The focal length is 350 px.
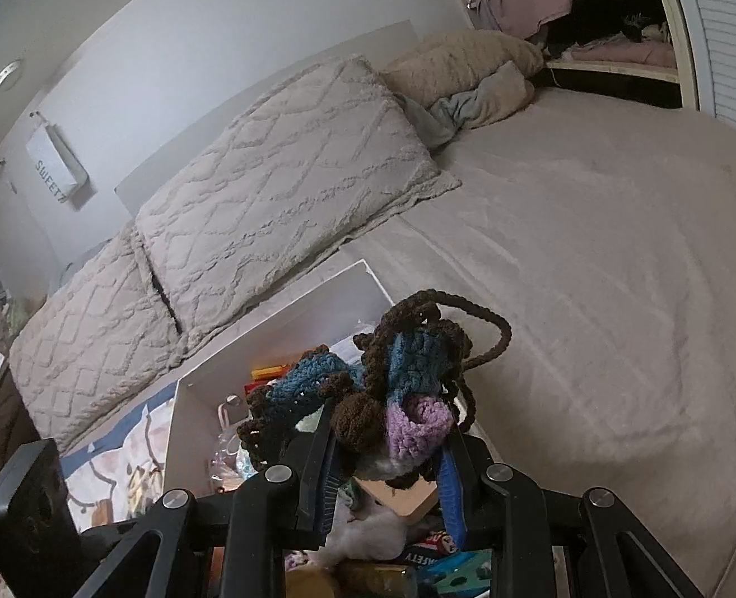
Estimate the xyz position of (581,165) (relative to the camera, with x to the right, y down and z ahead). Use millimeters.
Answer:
(366, -242, 489)

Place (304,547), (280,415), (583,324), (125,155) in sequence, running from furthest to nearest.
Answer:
(125,155), (583,324), (280,415), (304,547)

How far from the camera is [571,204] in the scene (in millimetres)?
435

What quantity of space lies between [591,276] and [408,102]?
2.047ft

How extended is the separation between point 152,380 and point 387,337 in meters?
0.763

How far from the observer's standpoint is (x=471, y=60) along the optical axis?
29.38 inches

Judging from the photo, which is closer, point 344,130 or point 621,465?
point 621,465

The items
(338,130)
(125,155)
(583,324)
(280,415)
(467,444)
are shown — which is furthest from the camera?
(125,155)

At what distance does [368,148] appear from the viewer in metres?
0.653

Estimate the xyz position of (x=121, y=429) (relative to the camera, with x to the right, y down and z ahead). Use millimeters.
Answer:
(-508, 252, 536)

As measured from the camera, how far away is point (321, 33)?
88.4cm

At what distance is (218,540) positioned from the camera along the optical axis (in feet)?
0.197

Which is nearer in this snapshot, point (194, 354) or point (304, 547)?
point (304, 547)

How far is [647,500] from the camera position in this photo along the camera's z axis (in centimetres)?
15.8

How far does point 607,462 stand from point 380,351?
0.233m

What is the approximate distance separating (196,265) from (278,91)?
42.6 cm

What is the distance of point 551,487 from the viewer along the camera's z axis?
21.1cm

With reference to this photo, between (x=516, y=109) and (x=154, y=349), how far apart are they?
1.074 metres

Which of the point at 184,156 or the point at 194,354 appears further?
the point at 184,156

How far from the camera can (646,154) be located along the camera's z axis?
0.417m

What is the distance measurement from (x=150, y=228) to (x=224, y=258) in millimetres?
243

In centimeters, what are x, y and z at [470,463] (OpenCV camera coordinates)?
(2.5, 4.1, 7.6)

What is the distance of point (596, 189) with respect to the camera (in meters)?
0.427
